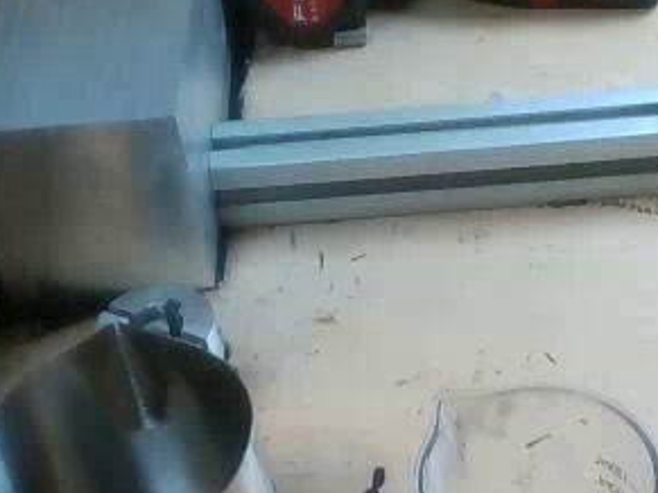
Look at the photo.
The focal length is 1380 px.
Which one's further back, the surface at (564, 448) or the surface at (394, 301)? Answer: the surface at (394, 301)
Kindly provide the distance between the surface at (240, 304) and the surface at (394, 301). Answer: 0.058 m
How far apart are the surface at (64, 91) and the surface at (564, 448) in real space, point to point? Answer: 0.245 m
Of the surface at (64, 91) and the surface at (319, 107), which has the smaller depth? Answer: the surface at (64, 91)
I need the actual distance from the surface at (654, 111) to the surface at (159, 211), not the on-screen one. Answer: 0.193 m
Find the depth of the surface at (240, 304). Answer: 0.516 m
